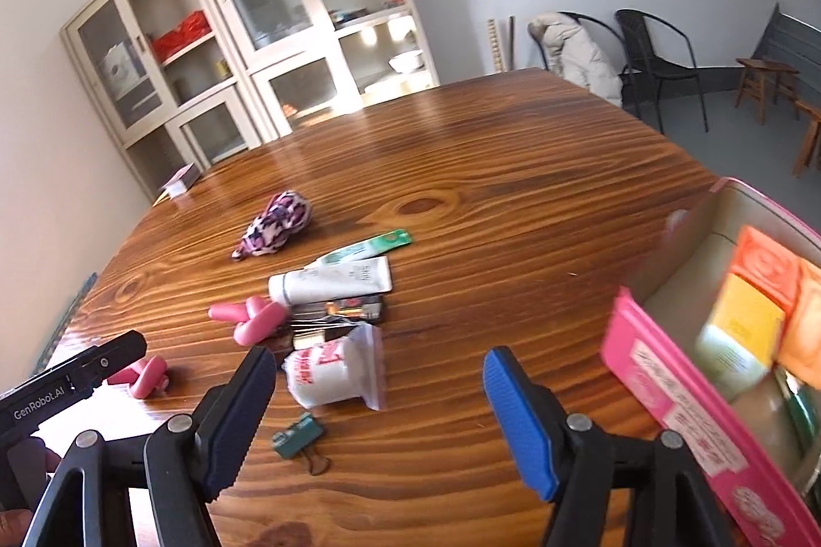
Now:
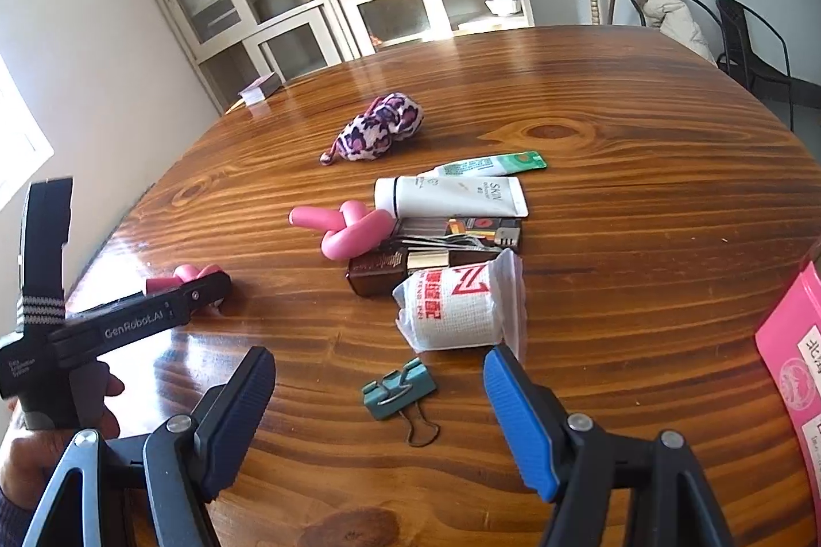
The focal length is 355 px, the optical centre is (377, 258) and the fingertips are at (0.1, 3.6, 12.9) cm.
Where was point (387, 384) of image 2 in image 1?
[289, 433]
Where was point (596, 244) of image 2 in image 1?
[449, 303]
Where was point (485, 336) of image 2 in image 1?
[346, 391]
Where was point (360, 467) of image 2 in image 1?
[278, 494]
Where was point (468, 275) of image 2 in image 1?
[328, 349]
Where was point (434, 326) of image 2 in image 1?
[309, 389]
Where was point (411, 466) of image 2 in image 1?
[313, 489]
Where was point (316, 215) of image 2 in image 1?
[228, 310]
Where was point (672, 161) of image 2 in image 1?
[531, 210]
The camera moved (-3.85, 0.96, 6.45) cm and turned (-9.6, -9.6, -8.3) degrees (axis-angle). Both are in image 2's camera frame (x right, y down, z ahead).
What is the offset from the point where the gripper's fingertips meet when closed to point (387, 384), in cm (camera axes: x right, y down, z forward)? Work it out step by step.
Match in image 1: (289, 433)
Lens distortion: too large to triangulate
Depth ≈ 16.0 cm
Right of the camera ≈ 0.5 cm
Down from the camera ≈ 5.9 cm
Offset = (right, down, depth) - fingertips = (0.5, 5.9, 16.0) - (0.1, 3.6, 12.9) = (0.4, 2.3, 3.1) cm
If I closed now, would that point be between the fingertips? no
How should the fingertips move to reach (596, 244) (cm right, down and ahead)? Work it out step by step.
Match in image 1: (449, 303)
Lens distortion: too large to triangulate
Depth ≈ 17.9 cm
Right of the camera ≈ 12.8 cm
Down from the camera ≈ -0.8 cm
Offset = (right, down, depth) - fingertips = (12.8, -0.8, 17.9) - (0.1, 3.6, 12.9) = (12.7, -4.4, 5.0) cm
If I closed now, would that point be between the fingertips? no
